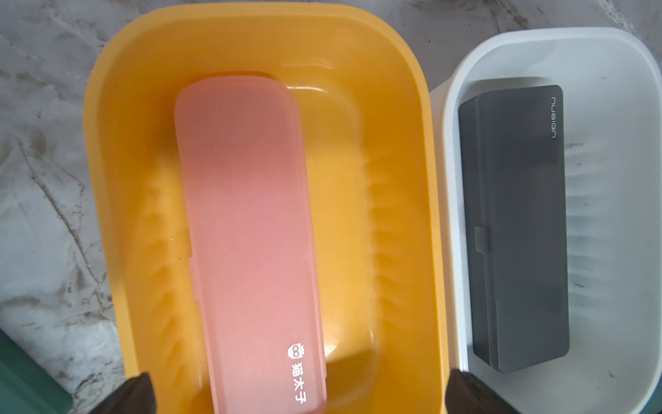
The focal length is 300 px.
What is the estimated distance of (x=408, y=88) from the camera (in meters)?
0.167

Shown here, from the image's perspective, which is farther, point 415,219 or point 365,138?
point 365,138

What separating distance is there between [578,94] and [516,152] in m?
0.063

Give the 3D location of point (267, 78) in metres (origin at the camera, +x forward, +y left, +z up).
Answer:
(0.180, 0.039, 0.071)

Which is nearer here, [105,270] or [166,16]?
[166,16]

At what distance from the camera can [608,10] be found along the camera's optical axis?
0.950 ft

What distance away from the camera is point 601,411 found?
22.9cm

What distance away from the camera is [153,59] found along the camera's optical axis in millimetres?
139

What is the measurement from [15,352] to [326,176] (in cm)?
21.7

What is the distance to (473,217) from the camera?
0.237m

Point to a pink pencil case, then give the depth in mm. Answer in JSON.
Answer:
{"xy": [252, 255], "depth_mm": 179}

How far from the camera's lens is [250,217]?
178 mm

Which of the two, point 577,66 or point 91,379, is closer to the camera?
point 91,379

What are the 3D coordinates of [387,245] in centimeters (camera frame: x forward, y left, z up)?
(20.9, -3.7, -2.5)

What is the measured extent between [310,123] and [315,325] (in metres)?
0.125

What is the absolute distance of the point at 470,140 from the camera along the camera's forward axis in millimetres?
232

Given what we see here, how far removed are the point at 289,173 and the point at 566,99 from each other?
0.217 meters

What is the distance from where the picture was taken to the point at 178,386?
171 millimetres
